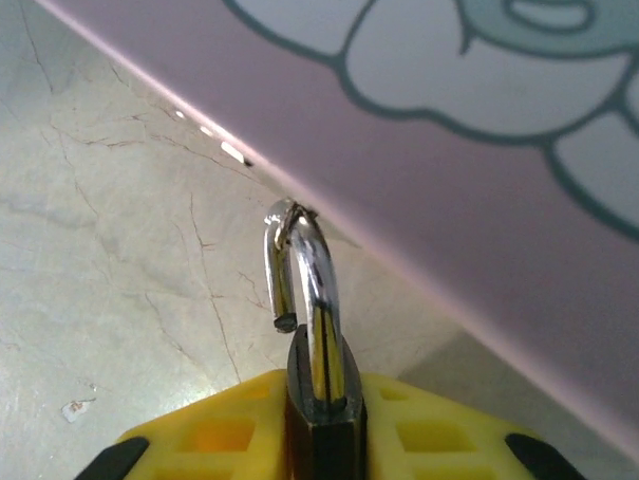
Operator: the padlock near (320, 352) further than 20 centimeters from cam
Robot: No
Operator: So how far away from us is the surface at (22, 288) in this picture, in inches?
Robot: 5.2 inches
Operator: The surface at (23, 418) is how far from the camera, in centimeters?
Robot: 12.3 centimeters
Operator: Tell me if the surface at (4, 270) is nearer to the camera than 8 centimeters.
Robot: No
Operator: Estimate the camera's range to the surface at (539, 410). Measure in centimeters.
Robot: 8.8 centimeters
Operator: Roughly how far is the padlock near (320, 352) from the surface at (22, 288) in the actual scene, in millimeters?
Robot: 113 millimeters
